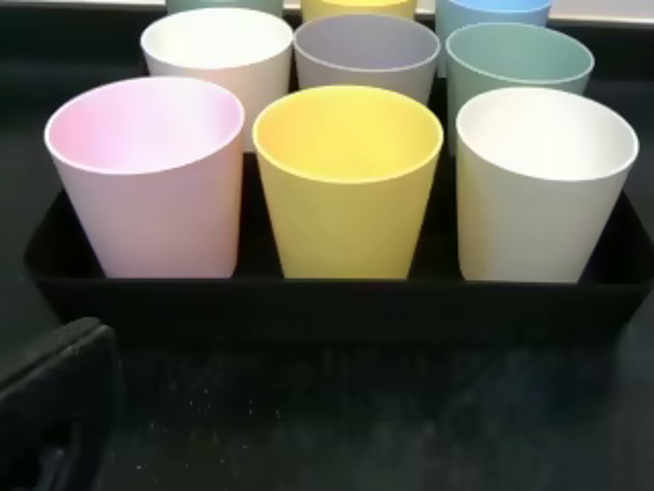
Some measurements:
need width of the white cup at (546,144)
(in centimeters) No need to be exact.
6 cm
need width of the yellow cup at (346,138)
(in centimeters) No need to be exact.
6 cm
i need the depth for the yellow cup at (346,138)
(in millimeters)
295 mm
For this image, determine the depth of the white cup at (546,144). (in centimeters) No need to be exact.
30 cm
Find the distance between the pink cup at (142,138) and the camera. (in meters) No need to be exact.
0.29 m
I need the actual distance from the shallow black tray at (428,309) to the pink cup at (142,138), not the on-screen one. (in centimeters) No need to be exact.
14 cm
